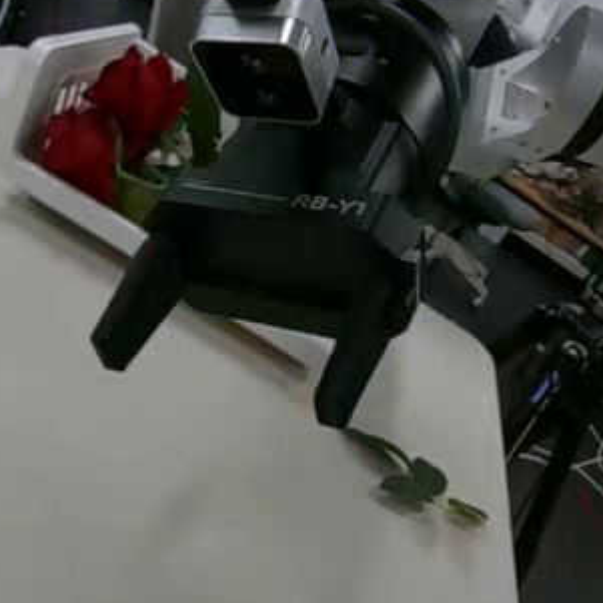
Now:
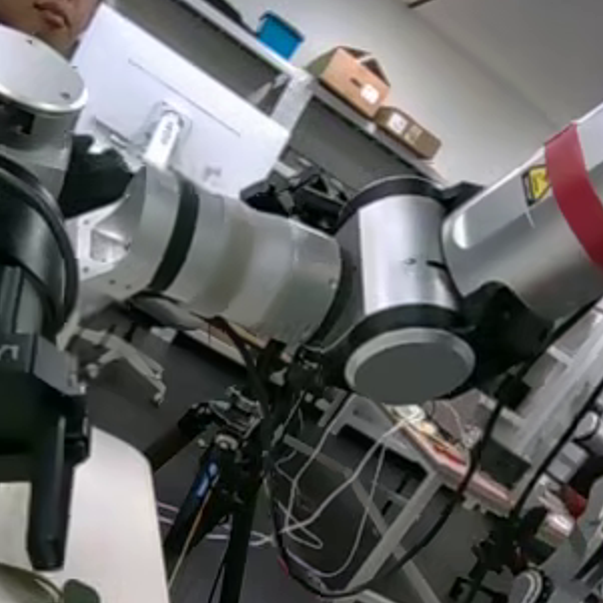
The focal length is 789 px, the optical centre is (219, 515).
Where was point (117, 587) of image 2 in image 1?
[459, 472]
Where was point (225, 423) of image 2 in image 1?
[576, 329]
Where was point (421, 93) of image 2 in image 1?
out of view
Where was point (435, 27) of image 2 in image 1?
out of view
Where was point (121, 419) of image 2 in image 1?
hidden
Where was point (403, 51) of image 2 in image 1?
out of view
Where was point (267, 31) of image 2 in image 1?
out of view
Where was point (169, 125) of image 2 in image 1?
out of view
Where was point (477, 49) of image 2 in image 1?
out of view
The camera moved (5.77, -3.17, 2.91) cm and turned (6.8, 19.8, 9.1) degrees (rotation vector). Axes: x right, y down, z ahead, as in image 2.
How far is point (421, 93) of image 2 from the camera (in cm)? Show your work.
In image 1: out of view, so can't triangulate
Estimated depth ≈ 476.2 cm
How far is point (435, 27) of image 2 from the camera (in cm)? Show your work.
In image 1: out of view, so can't triangulate
Estimated depth ≈ 460.9 cm
